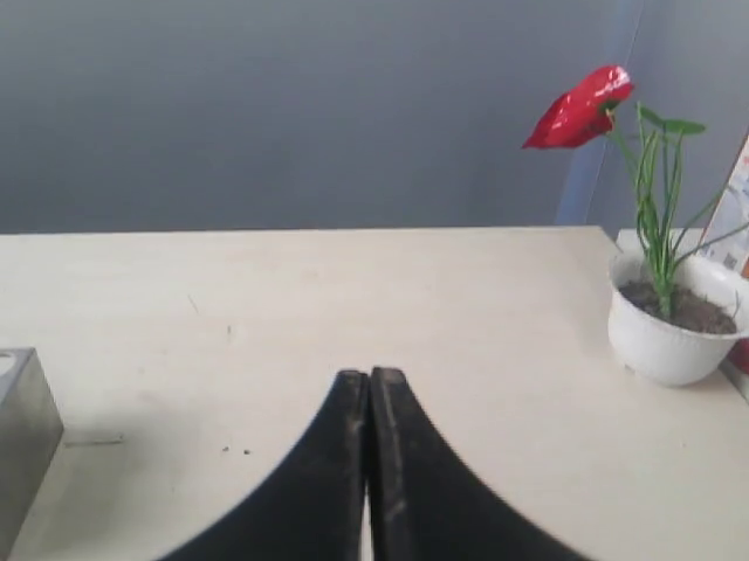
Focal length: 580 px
Question: Reading the photo right to left like a line of Arabic text, do you come to the white pot at (667, 333) after or before the photo's centre?
Answer: before

Question: Which side of the photo is the white pot at (667, 333) not on, left or right?
Answer: left

Question: To push the red flower at (582, 105) out of the shot without it ever being centred, should the camera turn right or left?
Answer: left

